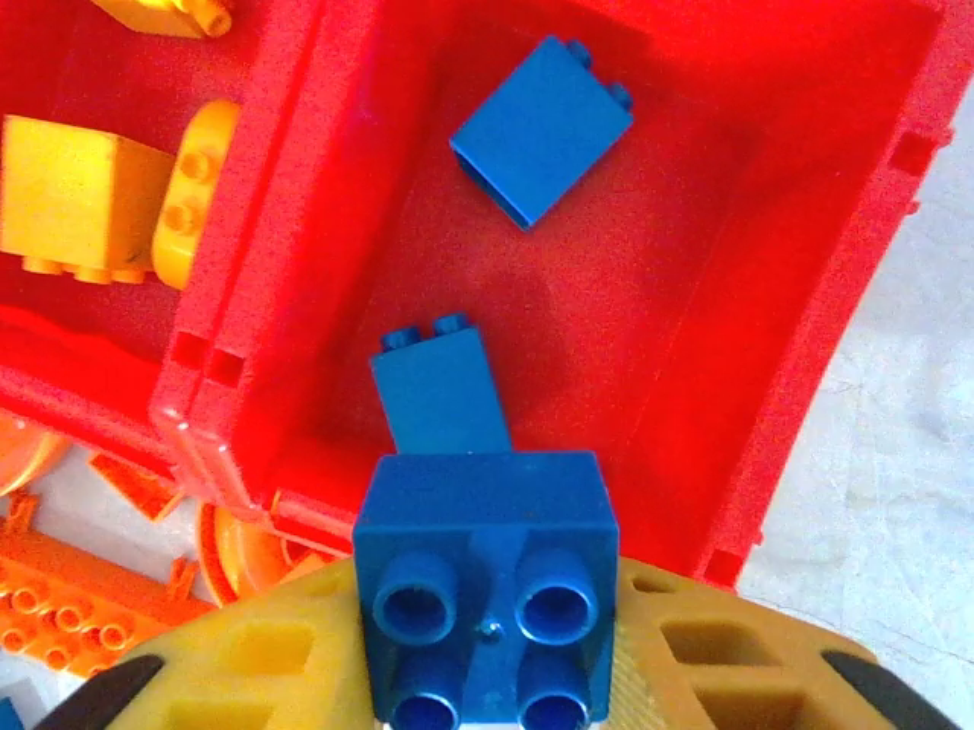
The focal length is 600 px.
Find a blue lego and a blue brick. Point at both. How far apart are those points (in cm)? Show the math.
Blue lego: at (553, 120), depth ~ 15.7 cm
Blue brick: at (437, 391), depth ~ 16.7 cm
Gap across the image ~ 7.8 cm
Depth gap = 16.7 - 15.7 = 1.0 cm
Straight-line distance = sqrt(gap across the image**2 + depth gap**2) = sqrt(7.8**2 + 1.0**2) = 7.9 cm
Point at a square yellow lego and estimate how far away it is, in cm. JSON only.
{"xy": [82, 196], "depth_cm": 16.8}
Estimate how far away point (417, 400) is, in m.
0.168
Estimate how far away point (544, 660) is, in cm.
7.3
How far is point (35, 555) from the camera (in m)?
0.208
